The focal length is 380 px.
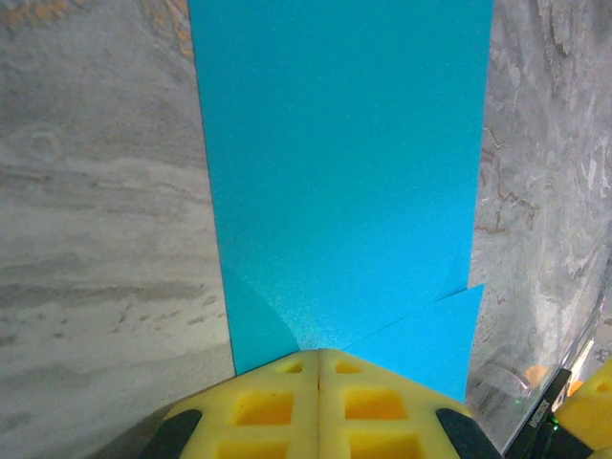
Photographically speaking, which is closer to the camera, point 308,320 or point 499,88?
point 308,320

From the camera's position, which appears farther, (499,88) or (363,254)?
(499,88)

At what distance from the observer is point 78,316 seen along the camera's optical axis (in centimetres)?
5.4

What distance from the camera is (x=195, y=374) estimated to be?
7.0cm

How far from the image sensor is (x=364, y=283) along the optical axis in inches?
4.00

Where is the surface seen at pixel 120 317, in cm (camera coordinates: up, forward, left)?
(-1.4, 5.8, 3.0)

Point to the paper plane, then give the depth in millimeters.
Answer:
(345,172), 87 millimeters

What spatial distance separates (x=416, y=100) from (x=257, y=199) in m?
0.056

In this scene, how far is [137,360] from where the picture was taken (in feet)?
0.202

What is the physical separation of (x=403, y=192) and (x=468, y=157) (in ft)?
0.131

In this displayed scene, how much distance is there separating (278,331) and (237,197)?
3.3 centimetres

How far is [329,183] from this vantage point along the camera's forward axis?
84 millimetres

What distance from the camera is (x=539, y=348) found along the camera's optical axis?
29.5 cm

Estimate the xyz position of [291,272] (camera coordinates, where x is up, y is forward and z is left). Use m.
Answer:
(-0.009, 0.081, 0.004)

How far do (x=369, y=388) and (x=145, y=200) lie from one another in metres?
0.052

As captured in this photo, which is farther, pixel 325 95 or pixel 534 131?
pixel 534 131

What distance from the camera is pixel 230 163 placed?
0.215ft

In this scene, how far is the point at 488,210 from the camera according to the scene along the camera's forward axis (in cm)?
15.4
